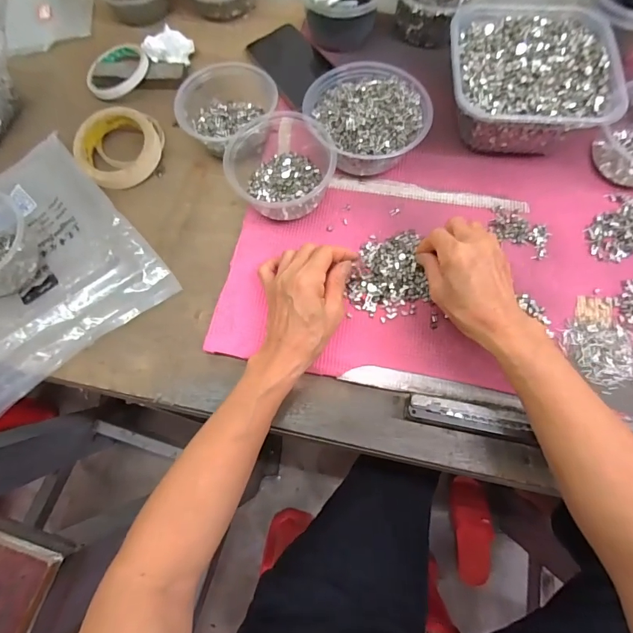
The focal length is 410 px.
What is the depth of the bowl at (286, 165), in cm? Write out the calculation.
Opposite edges: (222, 165), (336, 165)
True size ≈ 12.6 cm
Apparent size = 336 - 222 = 114 px
Depth = focal length · true size / apparent size = 410 · 12.6 / 114 = 45.3 cm
